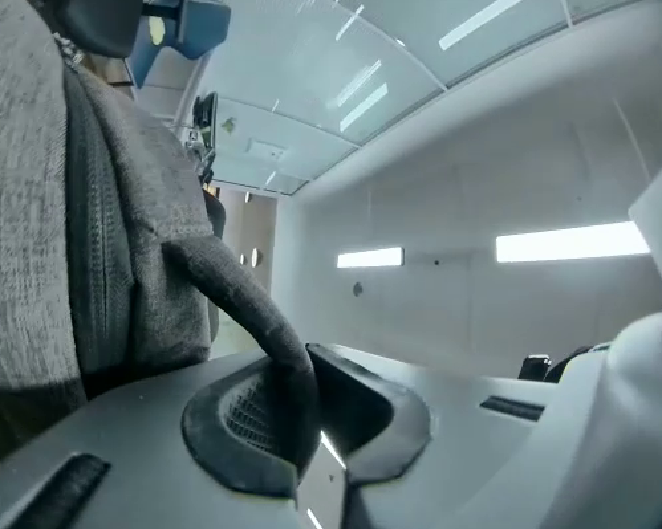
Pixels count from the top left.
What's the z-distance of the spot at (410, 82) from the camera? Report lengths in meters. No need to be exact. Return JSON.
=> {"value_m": 1.2}
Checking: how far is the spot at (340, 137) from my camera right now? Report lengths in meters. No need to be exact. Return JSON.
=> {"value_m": 1.9}
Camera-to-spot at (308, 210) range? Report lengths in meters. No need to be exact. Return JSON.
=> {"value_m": 3.9}
